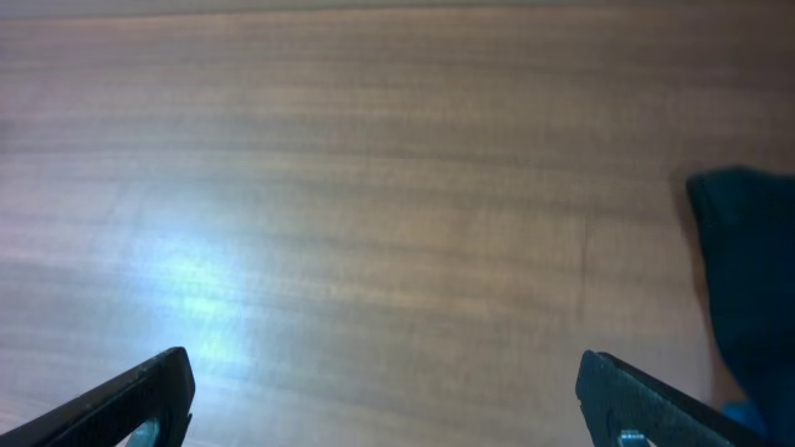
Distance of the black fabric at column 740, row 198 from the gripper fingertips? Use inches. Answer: 14.2
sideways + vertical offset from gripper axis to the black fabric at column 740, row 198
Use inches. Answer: right: 10.8; down: 1.7
